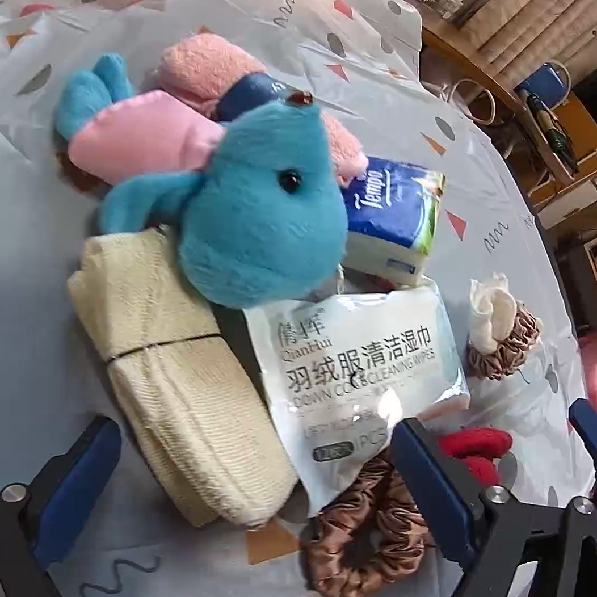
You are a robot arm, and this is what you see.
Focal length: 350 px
The breadth of the cream cloth @ [200, 420] is about 1.7 inches.
Measured point to point, the plush @ [260, 221] and the cream cloth @ [200, 420] are 2.5 inches apart.
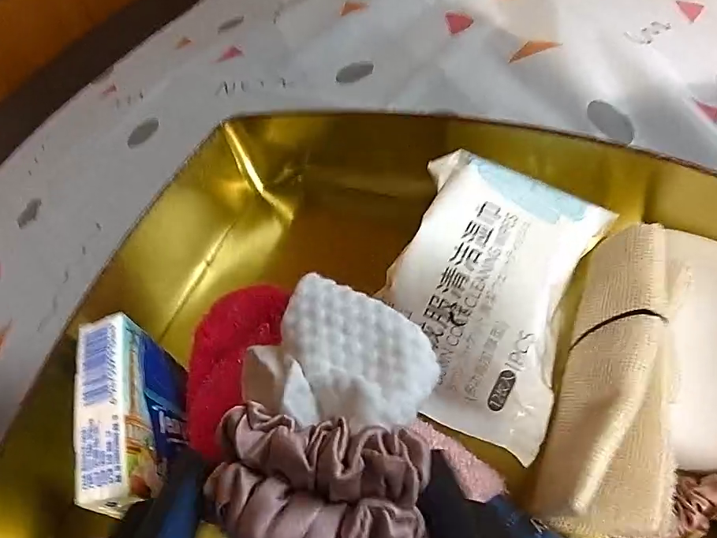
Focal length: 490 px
The breadth of the mauve scrunchie @ [328, 460] is about 0.7 inches.
Measured point to point, the beige cloth @ [604, 470] and the mauve scrunchie @ [328, 460] are 3.0 inches apart.
